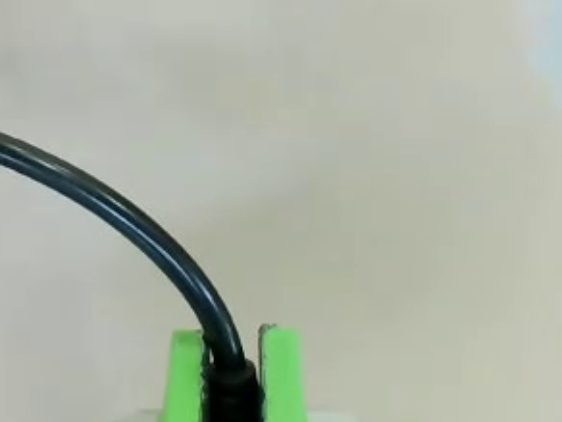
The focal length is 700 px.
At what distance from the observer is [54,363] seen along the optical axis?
0.327 m

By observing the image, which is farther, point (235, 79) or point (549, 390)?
point (549, 390)

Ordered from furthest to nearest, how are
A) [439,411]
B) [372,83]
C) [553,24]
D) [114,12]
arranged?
[553,24] → [439,411] → [372,83] → [114,12]

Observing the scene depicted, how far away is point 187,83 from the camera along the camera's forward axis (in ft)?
1.039

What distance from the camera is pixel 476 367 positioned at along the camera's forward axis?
35.7 cm

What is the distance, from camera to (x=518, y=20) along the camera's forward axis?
0.334 meters

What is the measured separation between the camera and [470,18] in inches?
13.00

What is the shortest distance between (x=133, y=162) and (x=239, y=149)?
0.050 meters

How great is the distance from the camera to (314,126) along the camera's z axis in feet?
1.074

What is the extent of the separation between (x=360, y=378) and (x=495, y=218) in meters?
0.106

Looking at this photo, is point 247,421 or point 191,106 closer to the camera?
point 247,421

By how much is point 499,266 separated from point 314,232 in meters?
0.100

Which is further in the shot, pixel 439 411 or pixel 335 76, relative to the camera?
pixel 439 411

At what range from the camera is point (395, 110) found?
332mm

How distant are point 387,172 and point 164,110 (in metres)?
0.110

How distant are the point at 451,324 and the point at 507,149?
93mm

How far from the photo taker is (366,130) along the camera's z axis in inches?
13.03

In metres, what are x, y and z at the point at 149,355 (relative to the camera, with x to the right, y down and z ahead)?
(-0.064, 0.071, 0.333)

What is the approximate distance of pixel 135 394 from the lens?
335mm

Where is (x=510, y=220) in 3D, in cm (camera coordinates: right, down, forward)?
(11.9, 0.6, 34.8)

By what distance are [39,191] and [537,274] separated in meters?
0.257

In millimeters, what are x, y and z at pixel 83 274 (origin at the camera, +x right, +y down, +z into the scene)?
(-93, 31, 323)

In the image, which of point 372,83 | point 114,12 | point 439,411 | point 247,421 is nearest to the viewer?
point 247,421
